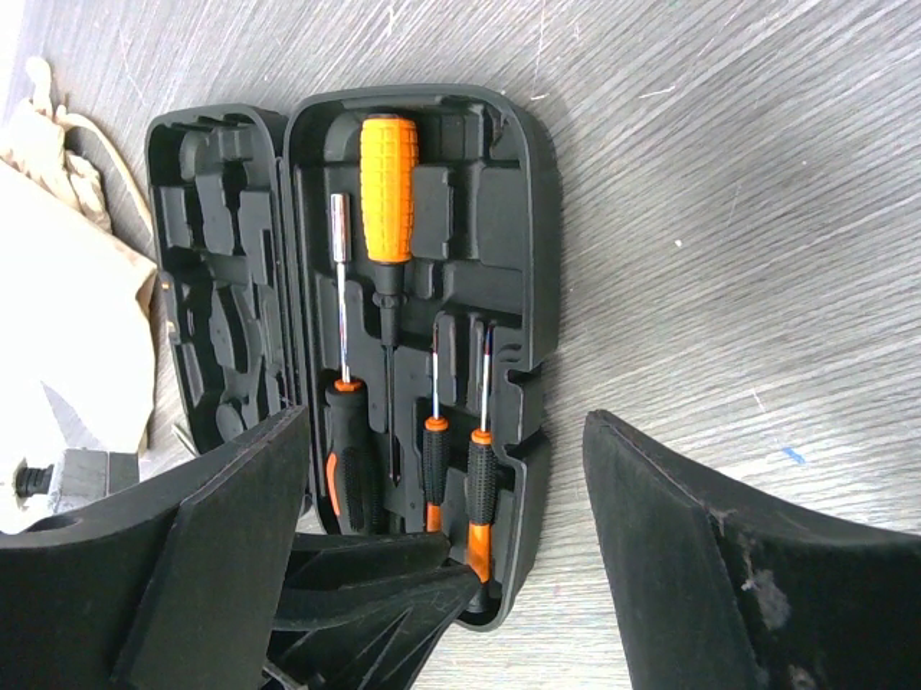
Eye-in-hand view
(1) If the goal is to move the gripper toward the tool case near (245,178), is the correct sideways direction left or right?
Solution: left
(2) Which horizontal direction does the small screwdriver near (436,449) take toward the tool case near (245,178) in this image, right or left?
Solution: left
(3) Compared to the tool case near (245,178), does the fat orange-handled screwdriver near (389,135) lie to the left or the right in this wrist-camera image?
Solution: right
